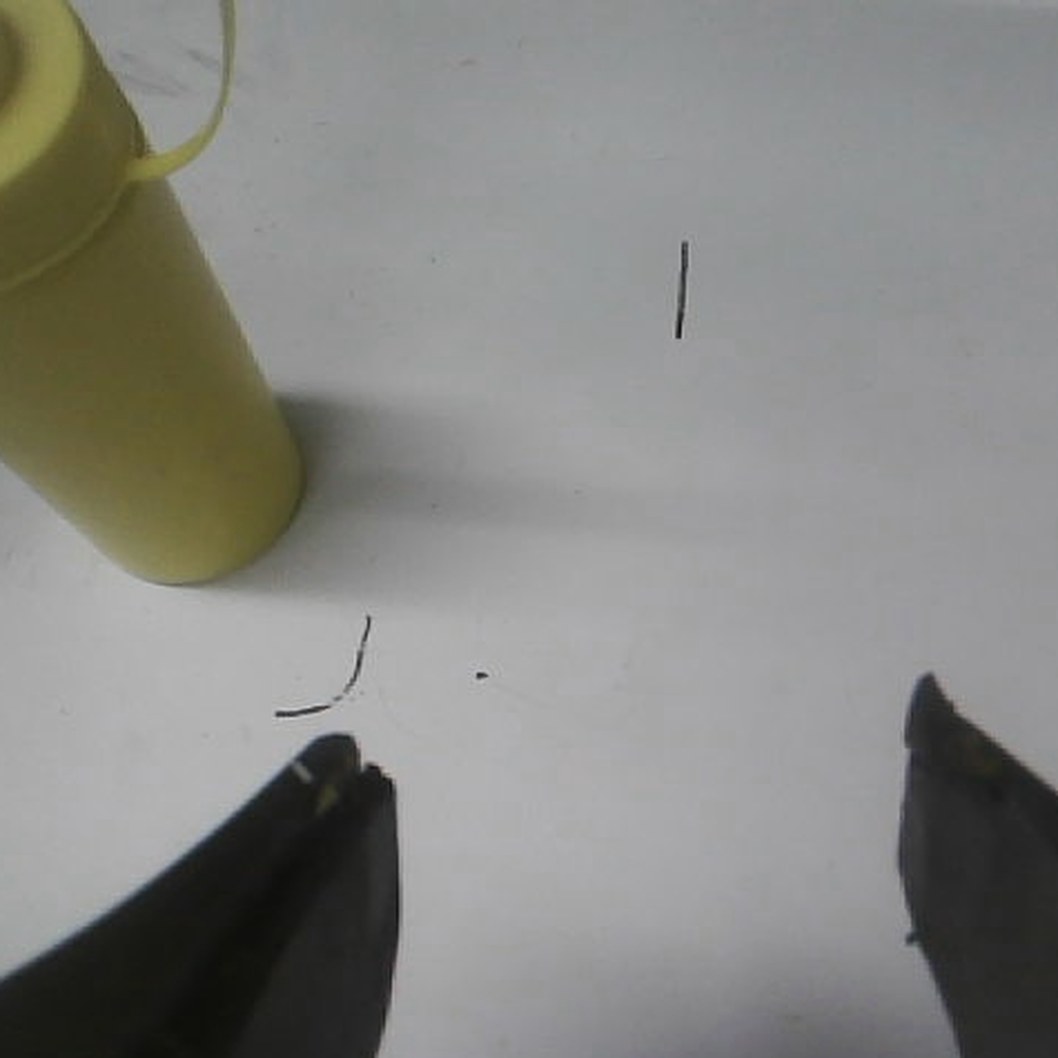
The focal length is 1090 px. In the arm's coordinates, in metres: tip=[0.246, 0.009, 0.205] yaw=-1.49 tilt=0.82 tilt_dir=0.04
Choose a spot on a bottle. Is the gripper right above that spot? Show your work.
Bottle: at (81, 344)
Going straight down, the gripper lands at: (623, 954)
Gap right in the picture ≈ -0.102 m
Gap up in the picture ≈ 0.100 m
Picture right, in the arm's axes = (cos(yaw), sin(yaw)) = (cos(-1.49), sin(-1.49)) = (0.081, -0.997)
Picture up, in the arm's axes = (-sin(yaw), cos(yaw)) = (0.997, 0.081)
Move = gap right * picture right + gap up * picture up = -0.102 * (0.081, -0.997) + 0.100 * (0.997, 0.081) = (0.091, 0.110) m
Goal = tip + move = (0.246, 0.009) + (0.091, 0.110) = (0.337, 0.119) m
Length of the move = sqrt(0.091^2 + 0.110^2) = 0.143 m
Lined up (within 0.02 m)? 0.143 >= 0.02, so no
